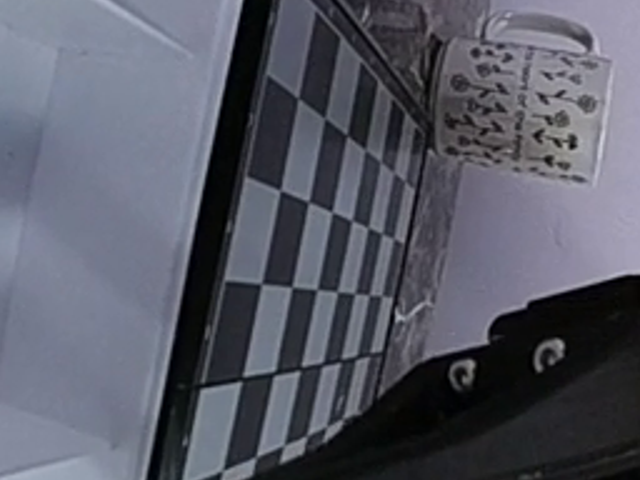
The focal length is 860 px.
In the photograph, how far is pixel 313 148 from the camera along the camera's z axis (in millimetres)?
309

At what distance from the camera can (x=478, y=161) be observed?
0.582m

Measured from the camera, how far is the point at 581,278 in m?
0.807

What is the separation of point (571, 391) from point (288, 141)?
18.2cm

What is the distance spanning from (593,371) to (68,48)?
0.123 meters

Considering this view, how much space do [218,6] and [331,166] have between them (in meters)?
0.169

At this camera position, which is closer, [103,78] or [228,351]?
[103,78]

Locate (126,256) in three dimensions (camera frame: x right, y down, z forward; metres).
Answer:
(-0.038, 0.003, 0.168)

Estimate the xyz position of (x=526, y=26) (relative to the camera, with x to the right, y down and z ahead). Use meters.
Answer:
(0.157, -0.160, 0.622)

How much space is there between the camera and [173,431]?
24.1cm

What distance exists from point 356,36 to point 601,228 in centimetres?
54.4

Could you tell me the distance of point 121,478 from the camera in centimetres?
16.4

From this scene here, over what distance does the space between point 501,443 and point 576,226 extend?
74.0 centimetres

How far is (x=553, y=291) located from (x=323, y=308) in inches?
20.05

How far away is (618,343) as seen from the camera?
0.120 metres

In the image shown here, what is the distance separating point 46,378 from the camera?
0.169 metres

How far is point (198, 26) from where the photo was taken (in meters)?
0.168

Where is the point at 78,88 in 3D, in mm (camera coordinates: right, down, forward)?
(-50, -32, 174)

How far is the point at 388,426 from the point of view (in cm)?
13.9
